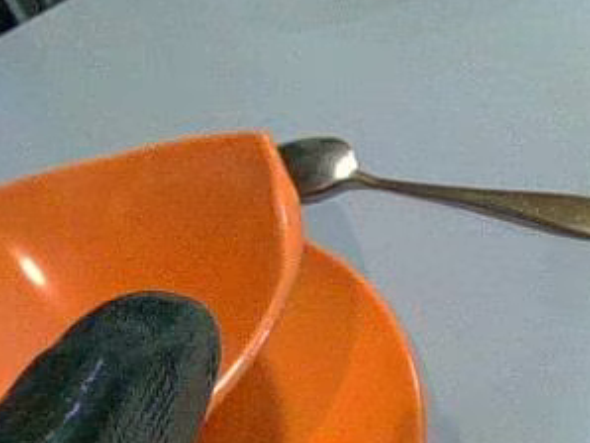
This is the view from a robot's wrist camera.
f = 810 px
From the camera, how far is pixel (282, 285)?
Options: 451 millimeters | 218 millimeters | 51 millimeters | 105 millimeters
218 millimeters
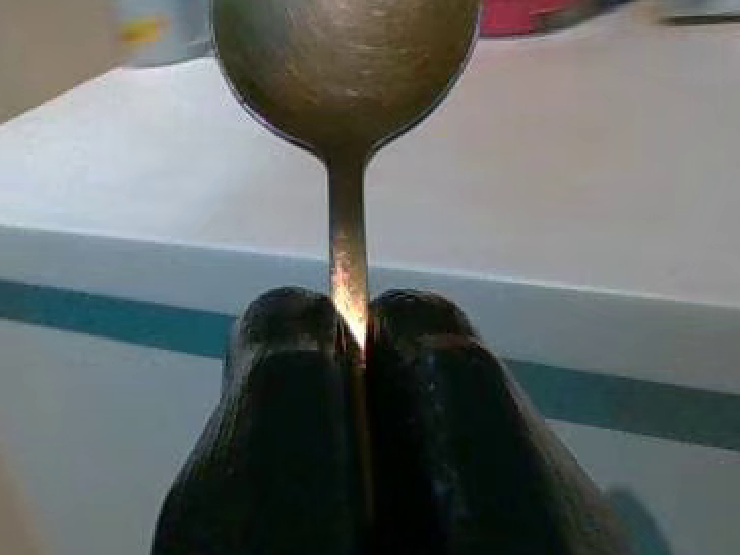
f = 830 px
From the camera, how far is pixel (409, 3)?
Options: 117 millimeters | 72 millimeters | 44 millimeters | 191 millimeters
117 millimeters
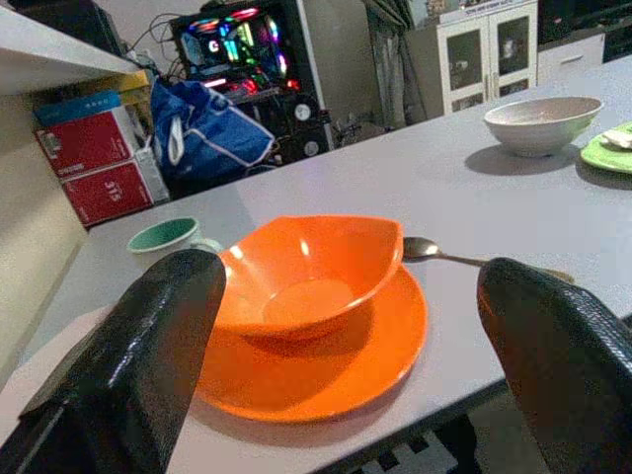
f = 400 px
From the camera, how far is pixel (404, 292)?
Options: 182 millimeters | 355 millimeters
355 millimeters
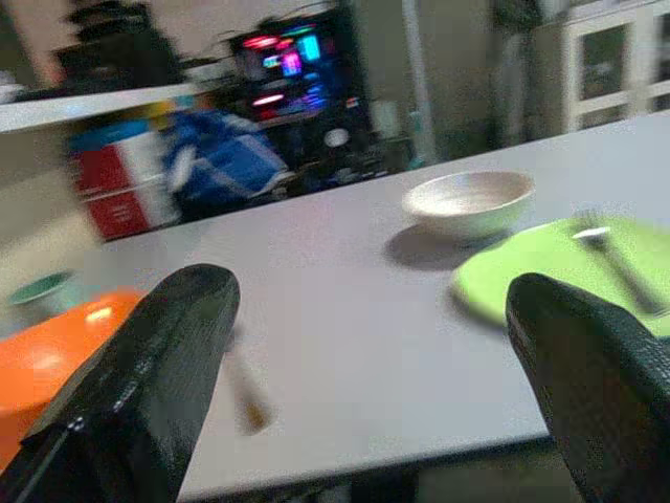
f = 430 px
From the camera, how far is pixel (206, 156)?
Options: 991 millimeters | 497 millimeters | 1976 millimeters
991 millimeters
